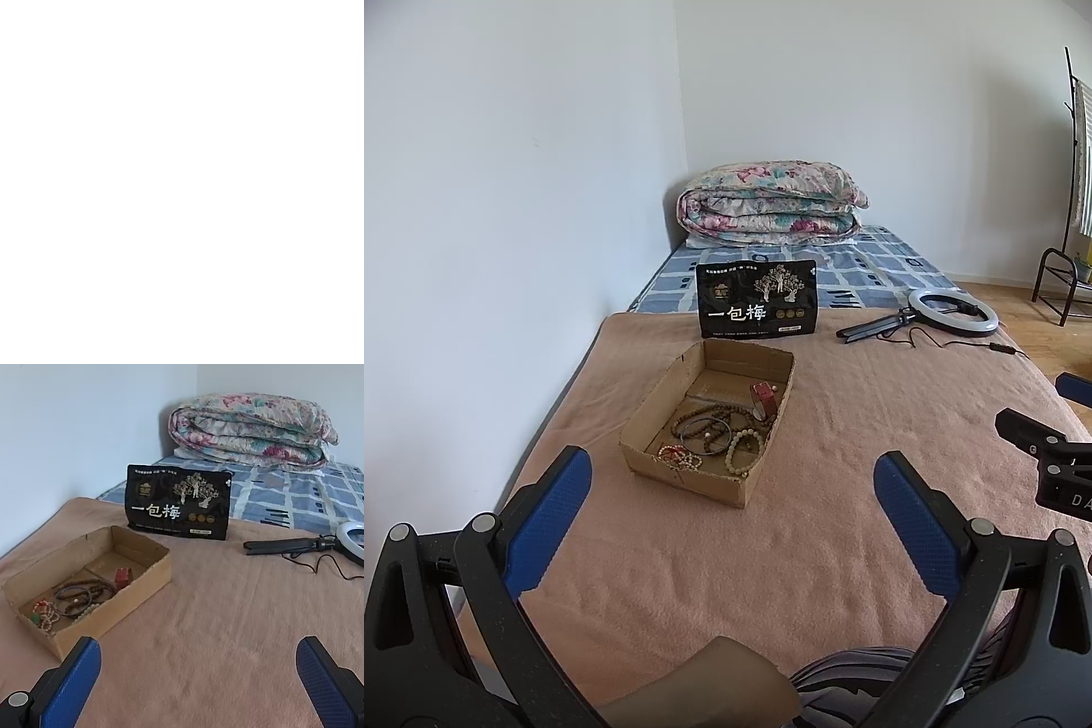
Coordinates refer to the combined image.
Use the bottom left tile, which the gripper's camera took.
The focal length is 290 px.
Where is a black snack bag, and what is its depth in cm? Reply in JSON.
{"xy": [179, 508], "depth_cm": 62.2}
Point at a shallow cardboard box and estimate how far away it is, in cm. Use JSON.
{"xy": [134, 594], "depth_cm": 43.2}
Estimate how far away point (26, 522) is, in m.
0.630
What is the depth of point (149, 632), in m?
0.416
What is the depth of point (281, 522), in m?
0.760
